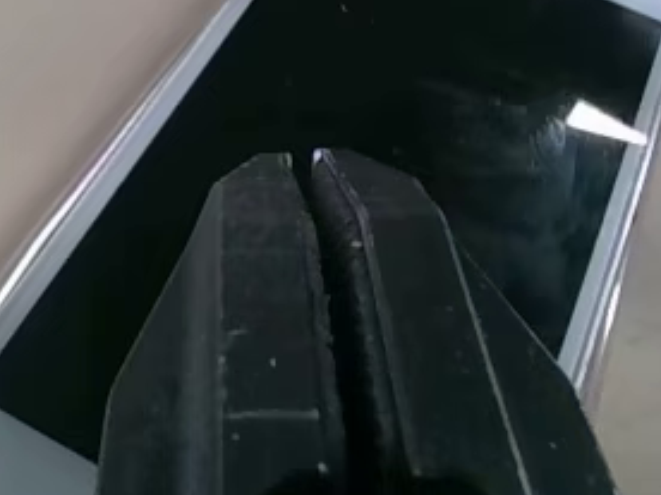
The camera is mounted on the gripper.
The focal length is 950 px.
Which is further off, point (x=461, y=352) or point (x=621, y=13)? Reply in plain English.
Point (x=621, y=13), I'd say.
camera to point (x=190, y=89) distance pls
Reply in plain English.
4.6 in from the camera.
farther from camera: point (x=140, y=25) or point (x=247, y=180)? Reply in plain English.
Point (x=140, y=25), by depth.
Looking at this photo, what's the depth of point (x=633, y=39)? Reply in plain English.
The depth is 5.5 in.
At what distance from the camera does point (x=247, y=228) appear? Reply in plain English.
3.1 in or so.
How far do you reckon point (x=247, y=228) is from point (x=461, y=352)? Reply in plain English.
Looks like 0.9 in.
